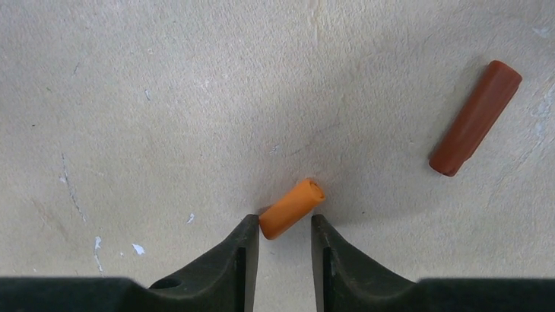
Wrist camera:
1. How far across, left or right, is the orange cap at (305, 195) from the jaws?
0.9 cm to the right
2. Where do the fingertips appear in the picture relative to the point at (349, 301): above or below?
above
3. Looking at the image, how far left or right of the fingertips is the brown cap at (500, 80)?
7.2 cm to the right
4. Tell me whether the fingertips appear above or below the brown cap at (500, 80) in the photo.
below
